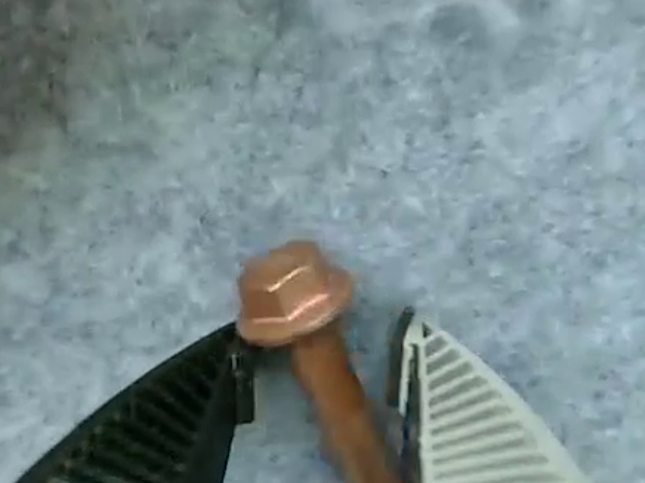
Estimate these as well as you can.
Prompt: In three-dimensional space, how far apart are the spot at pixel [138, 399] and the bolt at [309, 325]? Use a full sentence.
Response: The spot at pixel [138, 399] and the bolt at [309, 325] are 2.9 cm apart.

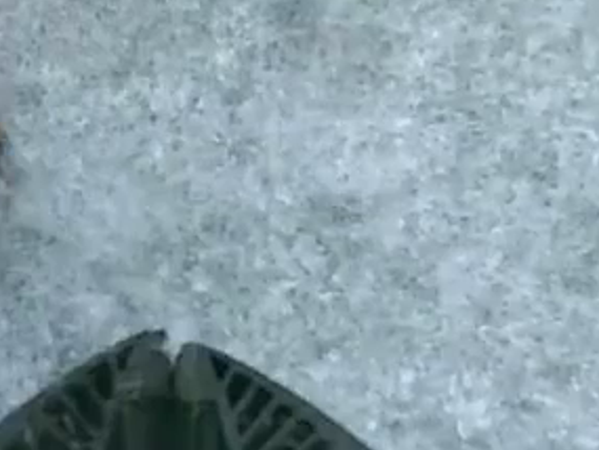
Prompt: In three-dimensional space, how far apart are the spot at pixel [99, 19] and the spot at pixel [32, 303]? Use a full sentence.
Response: The spot at pixel [99, 19] and the spot at pixel [32, 303] are 4.5 cm apart.

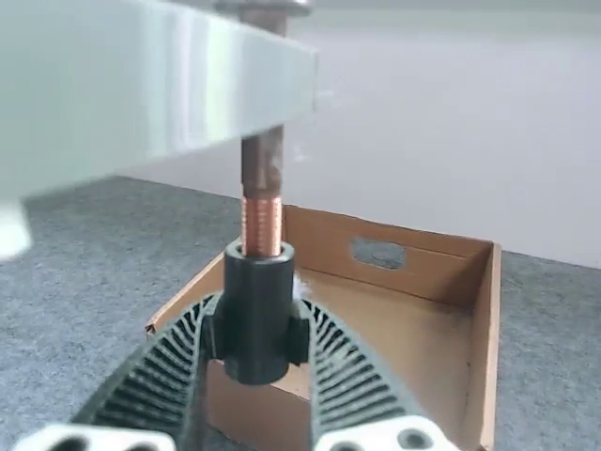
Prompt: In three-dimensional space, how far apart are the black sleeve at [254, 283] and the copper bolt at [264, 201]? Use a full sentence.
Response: The black sleeve at [254, 283] and the copper bolt at [264, 201] are 2.1 cm apart.

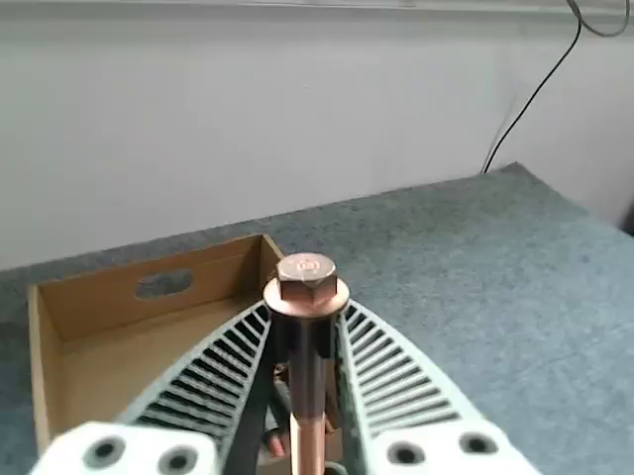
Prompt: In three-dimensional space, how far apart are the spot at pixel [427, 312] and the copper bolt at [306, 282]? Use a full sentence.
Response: The spot at pixel [427, 312] and the copper bolt at [306, 282] are 34.4 cm apart.

